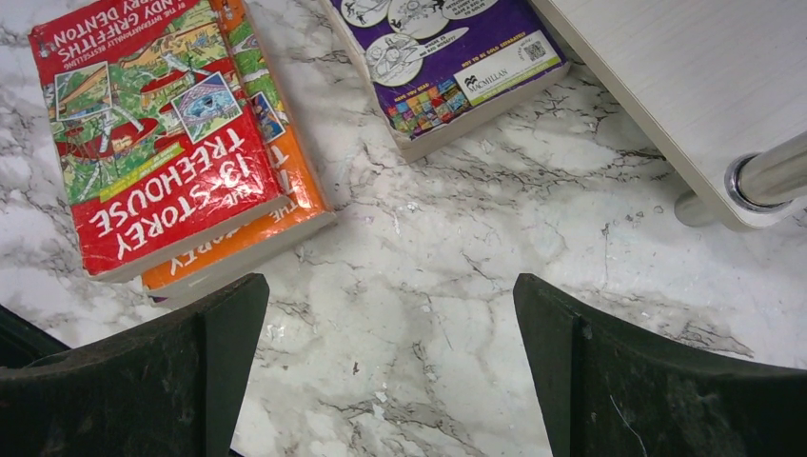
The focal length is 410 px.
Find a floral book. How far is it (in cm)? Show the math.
Pixel: (172, 180)
Edges: (60, 161), (242, 89)
Apparent size = √((242 − 60)² + (161 − 89)²) = 196 px
True size ≈ 12.9 cm
Distance from the camera = focal length × true size ÷ apparent size = 410 × 12.9 ÷ 196 = 27.0 cm
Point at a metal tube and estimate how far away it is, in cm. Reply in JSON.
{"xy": [772, 180], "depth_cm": 18.3}
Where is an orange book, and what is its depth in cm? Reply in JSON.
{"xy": [208, 267], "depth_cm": 26.9}
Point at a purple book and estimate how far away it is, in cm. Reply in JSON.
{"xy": [455, 51], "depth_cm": 28.8}
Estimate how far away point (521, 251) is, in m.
0.282
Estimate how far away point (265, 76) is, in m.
0.290
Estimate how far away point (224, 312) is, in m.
0.113
